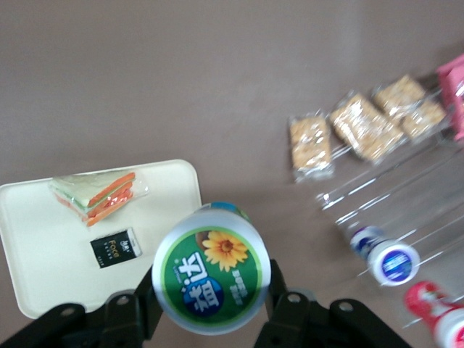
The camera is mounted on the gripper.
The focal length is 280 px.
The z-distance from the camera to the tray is 52.4 cm.
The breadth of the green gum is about 5.5 cm.
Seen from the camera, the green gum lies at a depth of 12.8 cm.
